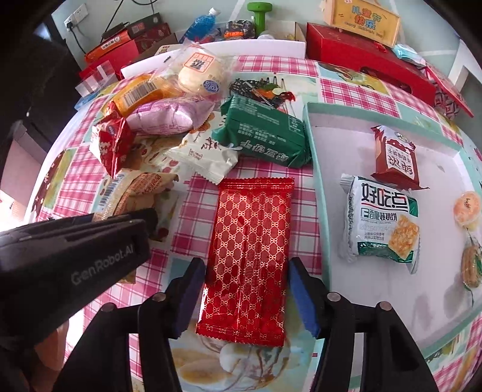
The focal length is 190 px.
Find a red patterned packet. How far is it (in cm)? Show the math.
Location: (249, 256)
Edges: (207, 258), (287, 263)
Span in the image = √((287 - 207)² + (263 - 258)²) = 80 px
Actual span ≈ 5.4 cm
Depth = focal length · actual span / span in the image = 190 · 5.4 / 80 = 12.8 cm
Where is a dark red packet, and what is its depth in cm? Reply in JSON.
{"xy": [395, 157], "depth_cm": 12.1}
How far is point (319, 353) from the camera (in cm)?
9.8
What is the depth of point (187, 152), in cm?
15.2
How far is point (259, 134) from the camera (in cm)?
12.4
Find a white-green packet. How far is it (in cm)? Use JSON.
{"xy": [383, 219], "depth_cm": 10.0}
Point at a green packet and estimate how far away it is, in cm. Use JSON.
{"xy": [267, 135], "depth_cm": 12.6}
